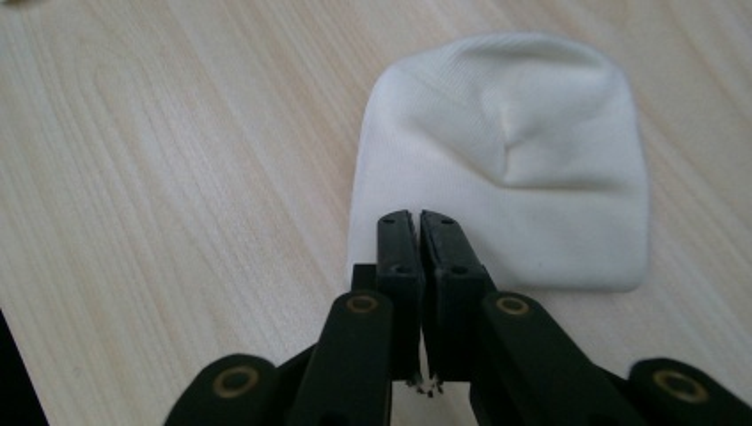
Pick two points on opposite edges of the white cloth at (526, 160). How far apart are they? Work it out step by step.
True size ≈ 7.9 cm
Opposite edges: (358, 155), (643, 164)
Size in pixels = √((643 − 358)² + (164 − 155)²) = 285 px
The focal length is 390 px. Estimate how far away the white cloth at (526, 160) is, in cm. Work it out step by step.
Distance from the camera = focal length × true size ÷ size in pixels = 390 × 7.9 ÷ 285 = 10.8 cm
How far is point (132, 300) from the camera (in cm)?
13.4
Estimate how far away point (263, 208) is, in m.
0.134
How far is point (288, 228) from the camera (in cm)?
13.2
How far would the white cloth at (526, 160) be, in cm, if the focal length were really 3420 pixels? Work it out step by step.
Distance from the camera = focal length × true size ÷ size in pixels = 3420 × 7.9 ÷ 285 = 94.8 cm
